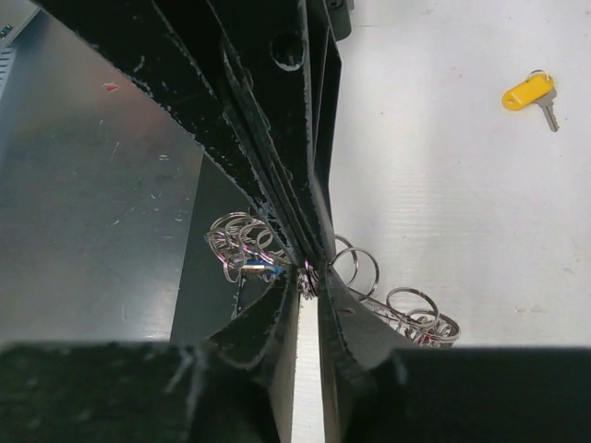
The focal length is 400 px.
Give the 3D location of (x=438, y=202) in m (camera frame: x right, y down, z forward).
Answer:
(0.132, -0.017, 0.364)

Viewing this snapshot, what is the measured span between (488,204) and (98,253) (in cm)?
40.8

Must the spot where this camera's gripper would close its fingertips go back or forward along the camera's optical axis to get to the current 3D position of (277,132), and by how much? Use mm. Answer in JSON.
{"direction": "back", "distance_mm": 41}

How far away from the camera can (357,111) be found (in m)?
0.414

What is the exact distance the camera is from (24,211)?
0.496m

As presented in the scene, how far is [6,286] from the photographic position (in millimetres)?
470

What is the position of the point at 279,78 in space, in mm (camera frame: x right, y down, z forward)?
(-4, -35, 97)

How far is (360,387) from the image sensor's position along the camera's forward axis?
0.043 m

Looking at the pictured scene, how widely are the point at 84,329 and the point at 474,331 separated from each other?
38.5 centimetres

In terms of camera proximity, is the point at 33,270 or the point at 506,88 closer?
the point at 506,88

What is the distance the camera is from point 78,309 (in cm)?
43.5

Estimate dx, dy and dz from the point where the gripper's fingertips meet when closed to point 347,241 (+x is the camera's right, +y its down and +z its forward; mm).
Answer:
(44, 0, 226)

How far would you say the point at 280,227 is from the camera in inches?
5.22

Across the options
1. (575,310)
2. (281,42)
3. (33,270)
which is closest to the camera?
(281,42)

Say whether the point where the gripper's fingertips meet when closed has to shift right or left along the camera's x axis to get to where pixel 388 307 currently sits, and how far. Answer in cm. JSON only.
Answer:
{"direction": "right", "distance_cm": 7.7}

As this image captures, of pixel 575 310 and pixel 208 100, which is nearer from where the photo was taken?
pixel 208 100

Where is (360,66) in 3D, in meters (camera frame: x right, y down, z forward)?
(0.071, -0.167, 0.429)

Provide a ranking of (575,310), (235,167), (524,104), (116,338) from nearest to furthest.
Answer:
(235,167), (575,310), (524,104), (116,338)

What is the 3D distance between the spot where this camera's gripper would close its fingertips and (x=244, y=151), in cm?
5.6

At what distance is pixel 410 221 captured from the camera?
1.199 ft

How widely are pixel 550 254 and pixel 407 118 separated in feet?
0.594

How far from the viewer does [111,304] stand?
0.426 m

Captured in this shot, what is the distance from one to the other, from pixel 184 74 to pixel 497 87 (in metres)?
0.376

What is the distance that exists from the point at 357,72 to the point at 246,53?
14.39 inches

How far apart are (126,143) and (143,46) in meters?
0.433

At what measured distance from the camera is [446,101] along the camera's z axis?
1.283ft

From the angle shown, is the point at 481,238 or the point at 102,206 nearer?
the point at 481,238
